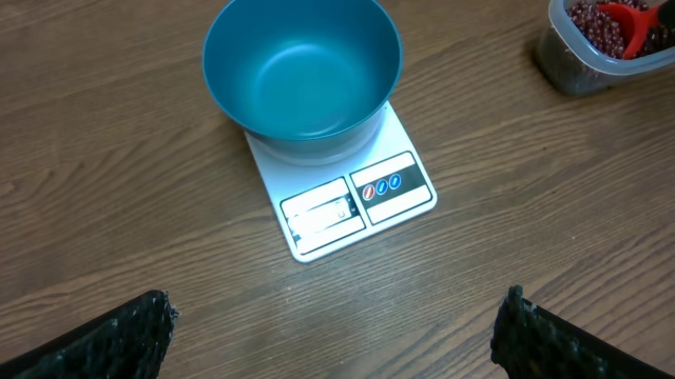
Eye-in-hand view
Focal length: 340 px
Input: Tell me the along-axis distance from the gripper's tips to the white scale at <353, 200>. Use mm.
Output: 222 millimetres
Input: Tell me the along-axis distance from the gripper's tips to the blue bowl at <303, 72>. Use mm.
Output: 295 millimetres
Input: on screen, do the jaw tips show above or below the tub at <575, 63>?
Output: below
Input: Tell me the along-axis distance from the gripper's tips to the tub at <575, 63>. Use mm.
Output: 305 millimetres
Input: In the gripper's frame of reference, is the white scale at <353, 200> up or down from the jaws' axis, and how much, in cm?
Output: 8.2 centimetres down
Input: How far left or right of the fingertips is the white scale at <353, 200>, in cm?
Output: 1.5 centimetres right
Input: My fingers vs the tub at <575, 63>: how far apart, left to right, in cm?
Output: 24.6 centimetres right
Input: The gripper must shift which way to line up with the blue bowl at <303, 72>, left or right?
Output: left
